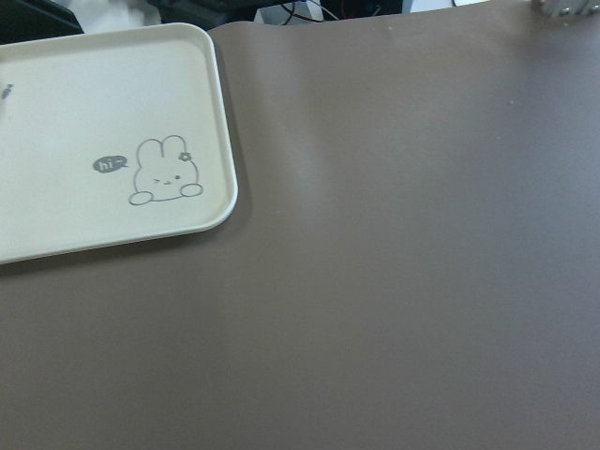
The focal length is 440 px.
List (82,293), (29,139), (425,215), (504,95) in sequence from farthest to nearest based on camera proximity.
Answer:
(504,95)
(29,139)
(425,215)
(82,293)

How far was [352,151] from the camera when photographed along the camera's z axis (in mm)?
382

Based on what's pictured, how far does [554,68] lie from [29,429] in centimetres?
53.5

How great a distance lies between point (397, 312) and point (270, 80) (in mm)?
243

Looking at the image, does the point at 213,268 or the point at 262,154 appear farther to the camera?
the point at 262,154

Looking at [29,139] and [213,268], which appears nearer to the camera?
[213,268]

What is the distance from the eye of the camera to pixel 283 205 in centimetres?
36.0

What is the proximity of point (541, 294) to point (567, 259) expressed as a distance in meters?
0.040

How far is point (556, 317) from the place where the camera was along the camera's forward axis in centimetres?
32.5

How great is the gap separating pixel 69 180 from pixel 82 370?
6.22 inches

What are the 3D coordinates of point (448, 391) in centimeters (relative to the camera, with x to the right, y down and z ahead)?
(10.3, 11.4, 30.3)

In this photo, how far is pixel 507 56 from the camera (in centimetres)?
42.8

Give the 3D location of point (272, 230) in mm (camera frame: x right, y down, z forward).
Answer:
(-23, 2, 351)

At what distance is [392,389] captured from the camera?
30.3 centimetres

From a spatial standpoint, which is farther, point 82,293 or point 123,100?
point 123,100

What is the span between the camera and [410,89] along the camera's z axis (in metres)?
0.410

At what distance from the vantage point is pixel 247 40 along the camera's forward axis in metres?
0.431

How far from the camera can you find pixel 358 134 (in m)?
0.389

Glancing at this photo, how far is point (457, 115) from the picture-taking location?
0.399m

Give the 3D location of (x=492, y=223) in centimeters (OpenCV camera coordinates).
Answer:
(15.6, -0.3, 35.5)

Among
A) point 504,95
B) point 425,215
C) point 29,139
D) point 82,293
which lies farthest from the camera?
point 504,95

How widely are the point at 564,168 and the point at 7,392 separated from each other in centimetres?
46.9

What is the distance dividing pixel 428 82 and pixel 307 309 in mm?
247
